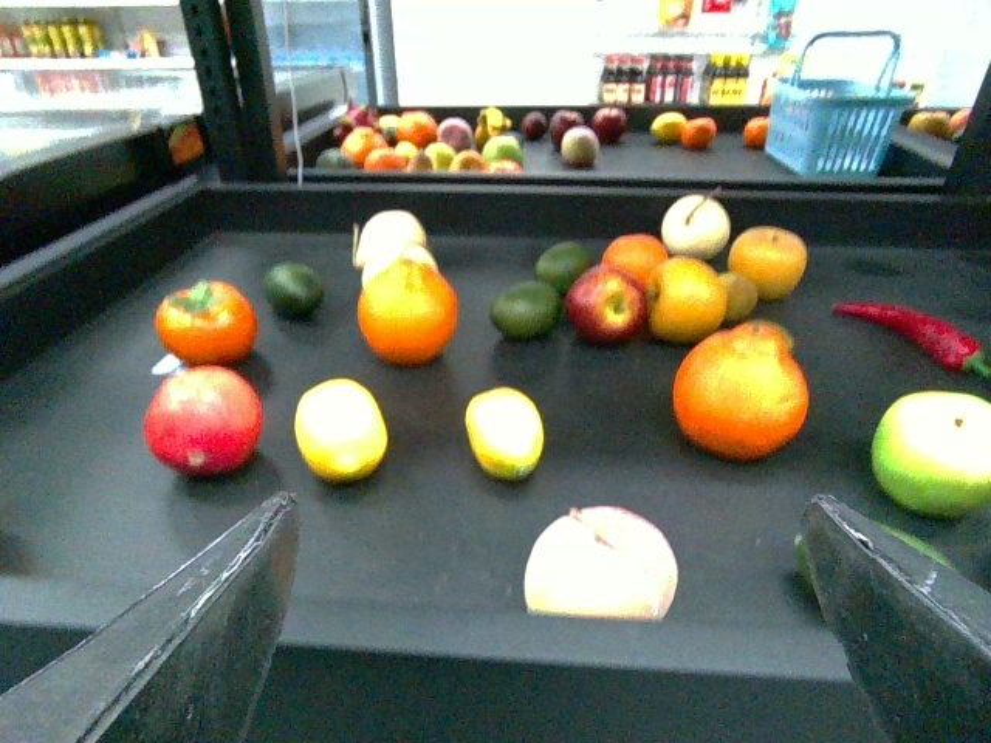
How far does the arm still need to advance before the fingertips are even with the lemon?
Answer:
29.9 cm
